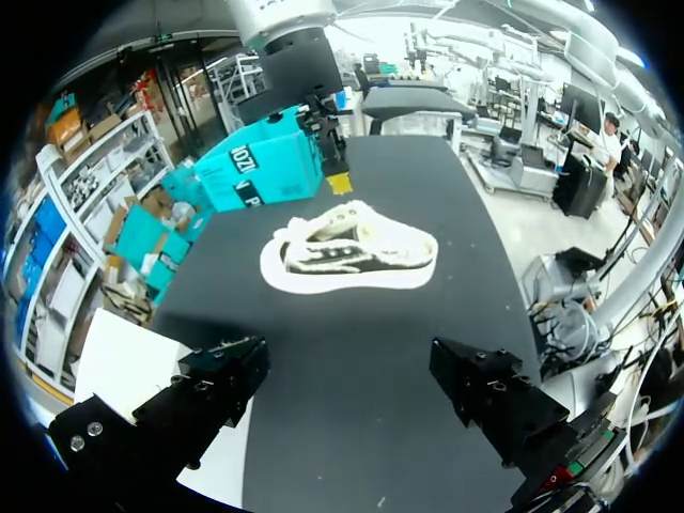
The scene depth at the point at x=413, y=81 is 2.29 m.
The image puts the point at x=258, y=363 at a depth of 0.09 m.
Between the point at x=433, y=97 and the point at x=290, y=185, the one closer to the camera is the point at x=290, y=185.
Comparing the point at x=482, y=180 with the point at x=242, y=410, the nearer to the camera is the point at x=242, y=410.
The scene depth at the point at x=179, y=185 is 1.50 m.
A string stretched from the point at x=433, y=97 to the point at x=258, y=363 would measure 1.88 m.
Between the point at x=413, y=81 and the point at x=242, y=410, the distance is 3.53 m.
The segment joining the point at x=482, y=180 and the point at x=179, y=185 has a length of 2.72 m.
